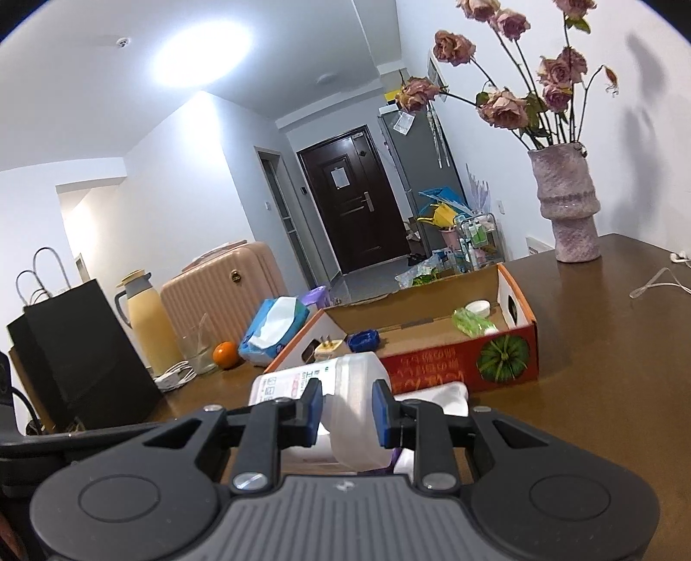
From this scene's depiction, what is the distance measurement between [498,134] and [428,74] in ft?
4.025

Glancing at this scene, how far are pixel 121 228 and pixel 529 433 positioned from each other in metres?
4.235

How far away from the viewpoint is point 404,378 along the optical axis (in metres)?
0.340

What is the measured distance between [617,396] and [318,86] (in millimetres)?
4452

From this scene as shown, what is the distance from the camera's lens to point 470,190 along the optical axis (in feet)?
8.032

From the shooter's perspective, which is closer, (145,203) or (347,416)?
(347,416)

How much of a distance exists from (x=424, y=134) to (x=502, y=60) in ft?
6.643

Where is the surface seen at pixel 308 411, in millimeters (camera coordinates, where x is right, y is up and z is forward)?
(-13, -35, 108)

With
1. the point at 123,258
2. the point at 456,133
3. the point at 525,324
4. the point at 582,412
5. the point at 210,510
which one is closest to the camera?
the point at 210,510

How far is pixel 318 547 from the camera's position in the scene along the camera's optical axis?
3.9cm

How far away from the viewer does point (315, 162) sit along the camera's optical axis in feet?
15.115

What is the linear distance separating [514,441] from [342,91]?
494.2cm

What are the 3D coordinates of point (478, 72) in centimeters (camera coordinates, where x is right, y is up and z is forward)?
(61.0, 111.3, 109.2)

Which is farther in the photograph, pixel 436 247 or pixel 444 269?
pixel 436 247

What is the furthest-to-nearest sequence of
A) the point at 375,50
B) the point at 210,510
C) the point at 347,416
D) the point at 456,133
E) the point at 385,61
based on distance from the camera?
the point at 385,61
the point at 375,50
the point at 456,133
the point at 347,416
the point at 210,510

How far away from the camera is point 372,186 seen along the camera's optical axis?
15.092ft

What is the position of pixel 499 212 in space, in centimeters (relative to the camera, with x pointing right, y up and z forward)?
(96.1, 63.0, 180.5)

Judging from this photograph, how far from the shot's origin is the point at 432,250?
3164mm

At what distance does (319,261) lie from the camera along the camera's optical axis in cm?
443.7

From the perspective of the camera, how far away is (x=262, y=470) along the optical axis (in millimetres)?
61

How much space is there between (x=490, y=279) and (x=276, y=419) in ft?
1.572

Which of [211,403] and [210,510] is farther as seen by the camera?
[211,403]

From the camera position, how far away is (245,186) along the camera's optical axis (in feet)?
9.678
